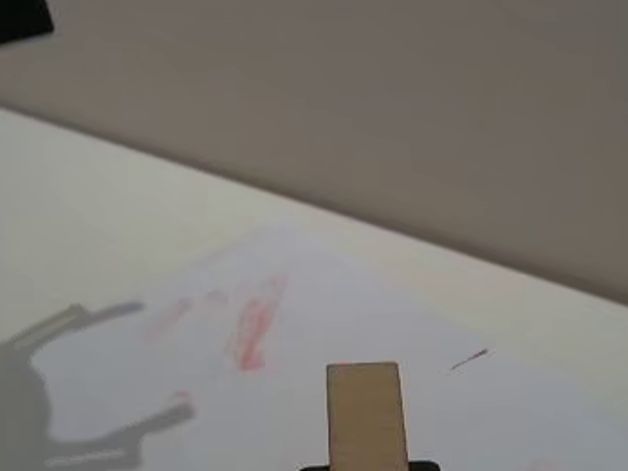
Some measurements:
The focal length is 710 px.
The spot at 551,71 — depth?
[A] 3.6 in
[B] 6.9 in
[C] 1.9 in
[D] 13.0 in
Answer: D
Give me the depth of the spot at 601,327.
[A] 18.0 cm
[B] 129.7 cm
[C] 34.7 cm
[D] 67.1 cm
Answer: C
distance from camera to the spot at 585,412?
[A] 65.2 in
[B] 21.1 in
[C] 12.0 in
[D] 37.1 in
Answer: C
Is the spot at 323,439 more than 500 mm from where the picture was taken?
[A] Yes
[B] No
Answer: B
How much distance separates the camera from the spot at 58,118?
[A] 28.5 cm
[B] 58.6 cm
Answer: B
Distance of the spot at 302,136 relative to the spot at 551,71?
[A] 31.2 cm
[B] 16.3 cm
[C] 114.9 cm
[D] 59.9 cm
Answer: B
